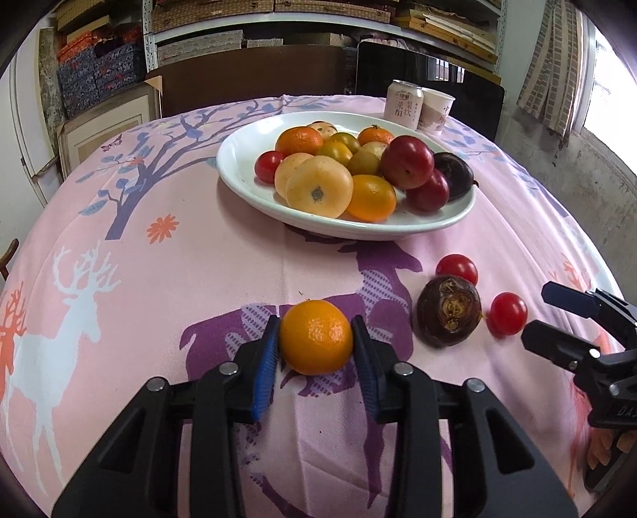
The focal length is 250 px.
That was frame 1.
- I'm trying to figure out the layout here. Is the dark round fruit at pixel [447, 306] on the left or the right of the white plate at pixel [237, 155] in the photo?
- Right.
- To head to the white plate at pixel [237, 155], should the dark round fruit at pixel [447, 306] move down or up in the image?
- Up.
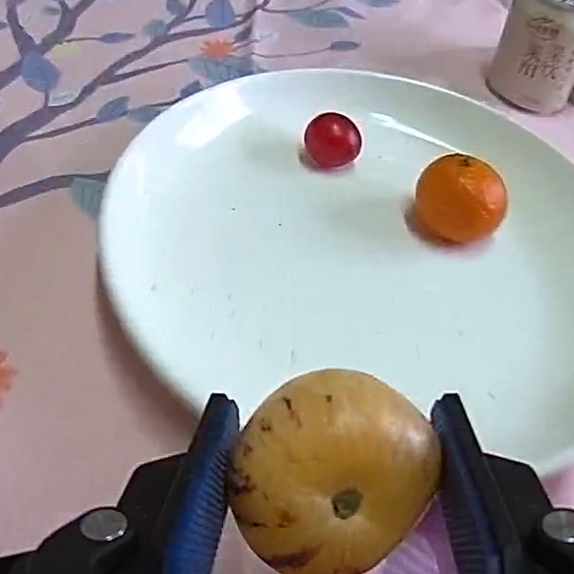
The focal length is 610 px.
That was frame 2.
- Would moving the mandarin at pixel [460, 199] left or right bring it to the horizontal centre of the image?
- Left.
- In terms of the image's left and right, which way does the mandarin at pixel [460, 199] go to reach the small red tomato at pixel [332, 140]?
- Left.
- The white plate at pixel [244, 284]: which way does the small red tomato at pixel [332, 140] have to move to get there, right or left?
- Left.
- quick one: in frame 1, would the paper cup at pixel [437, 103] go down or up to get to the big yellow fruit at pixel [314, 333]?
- Down.
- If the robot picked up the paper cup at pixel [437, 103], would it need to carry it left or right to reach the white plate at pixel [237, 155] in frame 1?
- Left.
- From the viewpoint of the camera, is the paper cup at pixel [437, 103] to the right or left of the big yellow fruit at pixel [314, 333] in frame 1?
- Right.
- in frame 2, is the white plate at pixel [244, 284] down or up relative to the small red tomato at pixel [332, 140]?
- Down.
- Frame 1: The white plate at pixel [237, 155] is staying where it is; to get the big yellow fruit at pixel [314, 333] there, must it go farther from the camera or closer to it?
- Farther.
